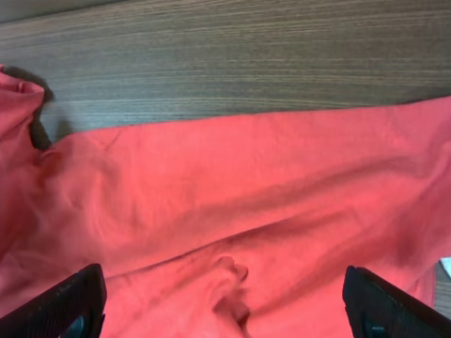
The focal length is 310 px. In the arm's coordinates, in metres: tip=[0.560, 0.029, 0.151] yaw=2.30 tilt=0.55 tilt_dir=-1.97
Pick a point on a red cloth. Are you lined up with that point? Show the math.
Red cloth: at (225, 209)
Spot straight below the gripper: (280, 223)
Error right in the image ≈ -0.047 m
Error up in the image ≈ 0.010 m
Image right, in the arm's axes = (cos(yaw), sin(yaw)) = (cos(2.30), sin(2.30)) = (-0.666, 0.746)
Image up, in the arm's axes = (-sin(yaw), cos(yaw)) = (-0.746, -0.666)
Move = error right × image right + error up × image up = -0.047 × (-0.666, 0.746) + 0.010 × (-0.746, -0.666) = (0.024, -0.042) m
New position = tip + move = (0.560, 0.029) + (0.024, -0.042) = (0.584, -0.013) m
Distance to move = √(0.024² + (-0.042)²) = 0.048 m
Lined up (within 0.02 m)? 0.048 ≥ 0.02, so no
